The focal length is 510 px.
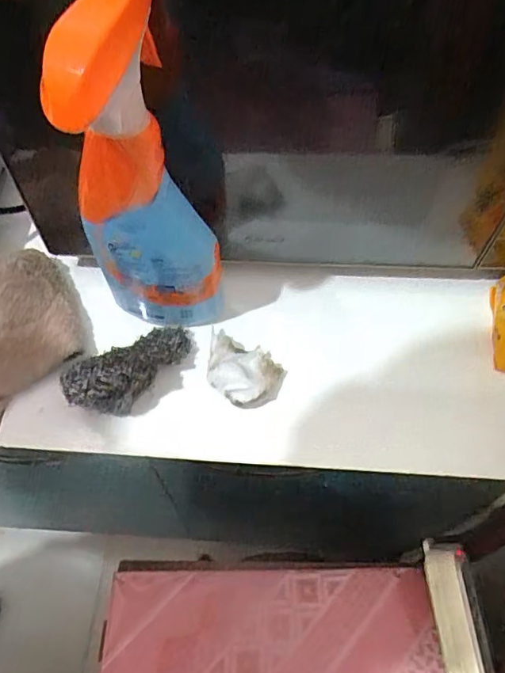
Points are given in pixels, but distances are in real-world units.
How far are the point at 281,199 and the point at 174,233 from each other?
0.748 ft

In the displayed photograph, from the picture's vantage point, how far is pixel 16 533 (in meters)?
1.125

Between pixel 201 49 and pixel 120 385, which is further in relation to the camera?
pixel 120 385

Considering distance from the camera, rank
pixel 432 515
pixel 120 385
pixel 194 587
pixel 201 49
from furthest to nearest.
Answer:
pixel 432 515
pixel 194 587
pixel 120 385
pixel 201 49

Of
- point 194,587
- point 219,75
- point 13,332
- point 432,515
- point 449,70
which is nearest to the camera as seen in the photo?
point 219,75

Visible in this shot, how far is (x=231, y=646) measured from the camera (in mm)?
454

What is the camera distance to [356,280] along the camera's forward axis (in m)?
0.499

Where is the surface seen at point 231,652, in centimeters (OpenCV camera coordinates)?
(-1.8, 27.1, 45.1)

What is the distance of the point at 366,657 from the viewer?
1.475 feet

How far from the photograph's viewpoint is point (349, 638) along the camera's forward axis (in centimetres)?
45.7

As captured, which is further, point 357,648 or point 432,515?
point 432,515

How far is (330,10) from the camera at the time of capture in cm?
30.1

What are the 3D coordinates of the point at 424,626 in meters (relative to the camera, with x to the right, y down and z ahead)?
(0.153, 0.258, 0.463)

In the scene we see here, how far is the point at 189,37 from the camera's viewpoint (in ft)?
0.934

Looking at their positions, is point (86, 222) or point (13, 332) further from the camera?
point (13, 332)

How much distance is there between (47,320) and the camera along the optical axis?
43.8cm

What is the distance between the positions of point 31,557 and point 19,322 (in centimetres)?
89.2

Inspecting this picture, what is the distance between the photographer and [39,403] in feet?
1.375

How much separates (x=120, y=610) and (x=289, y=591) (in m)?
0.154

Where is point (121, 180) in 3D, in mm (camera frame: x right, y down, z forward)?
(-79, -94, 307)

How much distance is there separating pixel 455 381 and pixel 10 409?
37.3cm

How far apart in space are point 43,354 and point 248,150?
0.336 meters

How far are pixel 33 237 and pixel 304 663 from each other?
18.55 inches
